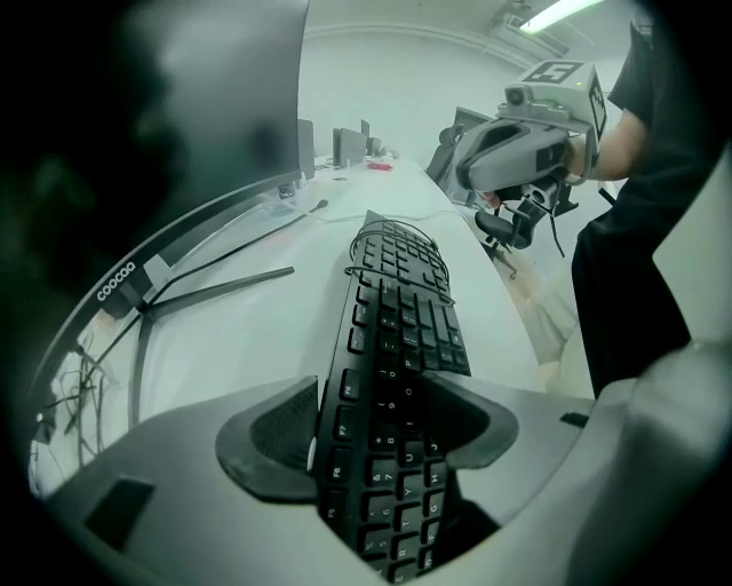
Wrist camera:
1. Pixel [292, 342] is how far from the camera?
Looks like 16.6 cm.
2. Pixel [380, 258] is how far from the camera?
Looks like 15.0 cm.
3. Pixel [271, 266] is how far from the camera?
Looks like 24.9 cm.
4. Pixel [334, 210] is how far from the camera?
Looks like 42.0 cm.
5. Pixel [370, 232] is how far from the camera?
Looks like 17.0 cm.
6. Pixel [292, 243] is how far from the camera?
Looks like 29.7 cm.
